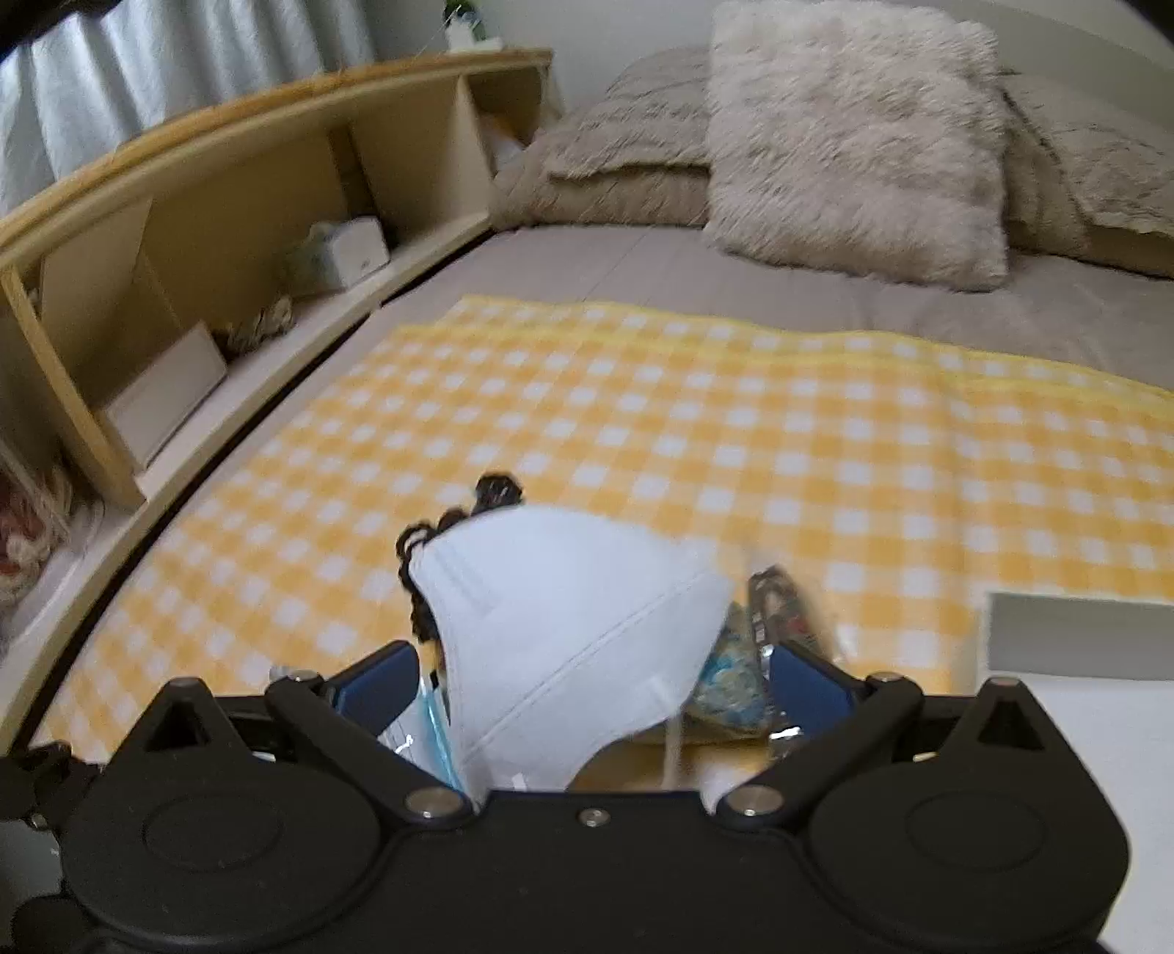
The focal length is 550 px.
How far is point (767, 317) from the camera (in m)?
0.447
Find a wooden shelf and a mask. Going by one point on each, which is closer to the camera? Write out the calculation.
Wooden shelf: at (220, 242), depth ≈ 55.0 cm
Mask: at (580, 624), depth ≈ 19.5 cm
Comparison: 19.5 < 55.0
Closer to the camera: mask
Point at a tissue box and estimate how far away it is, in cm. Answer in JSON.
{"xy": [345, 253], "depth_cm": 59.8}
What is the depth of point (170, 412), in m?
0.427
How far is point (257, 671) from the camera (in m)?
0.242
